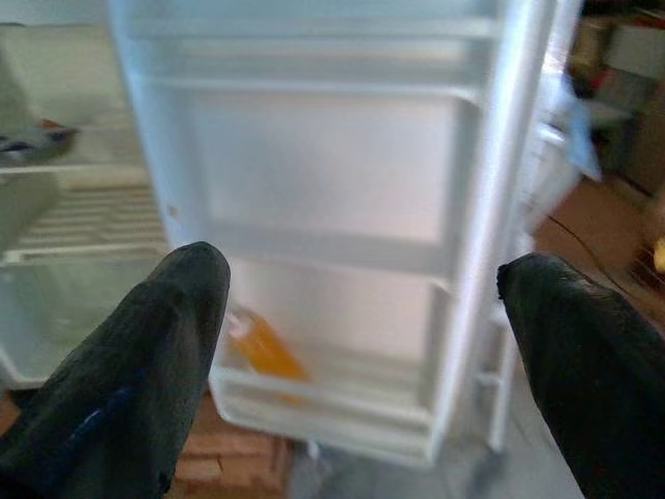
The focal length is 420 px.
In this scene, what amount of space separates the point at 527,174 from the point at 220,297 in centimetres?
33.0

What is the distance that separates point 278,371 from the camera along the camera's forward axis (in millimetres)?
663

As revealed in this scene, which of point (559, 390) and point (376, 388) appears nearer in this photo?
point (559, 390)

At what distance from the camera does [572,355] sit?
73 mm

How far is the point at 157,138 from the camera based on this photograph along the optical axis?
0.431 metres

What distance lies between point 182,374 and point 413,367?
59.4cm

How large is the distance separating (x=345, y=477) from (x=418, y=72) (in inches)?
34.60

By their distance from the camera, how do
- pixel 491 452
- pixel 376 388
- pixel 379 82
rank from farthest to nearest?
1. pixel 491 452
2. pixel 376 388
3. pixel 379 82

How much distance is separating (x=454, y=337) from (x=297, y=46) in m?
0.339

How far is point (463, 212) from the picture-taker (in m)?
0.443

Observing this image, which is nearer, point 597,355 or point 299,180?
point 597,355

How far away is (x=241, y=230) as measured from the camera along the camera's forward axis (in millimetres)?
547

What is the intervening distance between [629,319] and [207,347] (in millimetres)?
77

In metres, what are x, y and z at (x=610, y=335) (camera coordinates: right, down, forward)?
(0.044, 0.014, 0.066)

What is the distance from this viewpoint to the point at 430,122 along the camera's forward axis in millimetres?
401

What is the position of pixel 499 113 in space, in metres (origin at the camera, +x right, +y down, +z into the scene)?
(0.132, -0.104, 0.329)

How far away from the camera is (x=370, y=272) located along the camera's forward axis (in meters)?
0.482

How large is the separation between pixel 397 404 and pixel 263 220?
0.343m

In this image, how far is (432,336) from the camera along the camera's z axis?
579 mm

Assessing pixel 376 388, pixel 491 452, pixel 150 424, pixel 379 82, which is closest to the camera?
pixel 150 424

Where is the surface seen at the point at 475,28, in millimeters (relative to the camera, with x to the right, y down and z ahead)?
(108, -163, 314)

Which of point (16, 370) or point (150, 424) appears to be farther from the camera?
point (16, 370)

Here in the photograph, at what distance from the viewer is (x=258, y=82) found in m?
0.386
